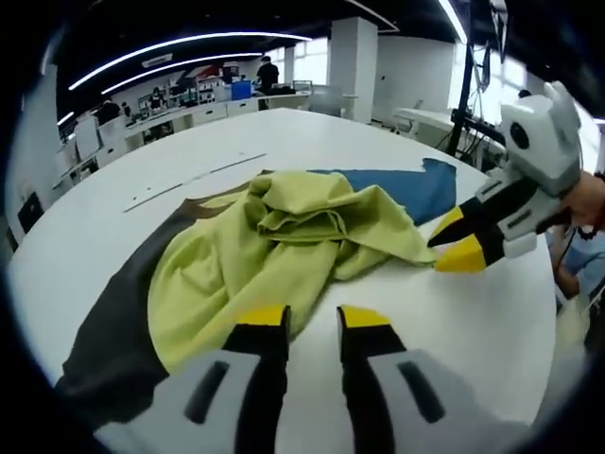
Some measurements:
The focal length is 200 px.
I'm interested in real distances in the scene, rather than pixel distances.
d(the point at (x=267, y=200), the point at (x=400, y=163)): 32 centimeters
the point at (x=267, y=200) depth from viewpoint: 15 centimeters
the point at (x=213, y=271) vs the point at (x=433, y=329) nearer: The point at (x=433, y=329)
point-to-point distance the point at (x=348, y=88)–the point at (x=235, y=296): 439 centimeters
depth to the point at (x=400, y=163): 36 centimeters
3D dist the point at (x=433, y=329) to the point at (x=213, y=271): 18 centimeters
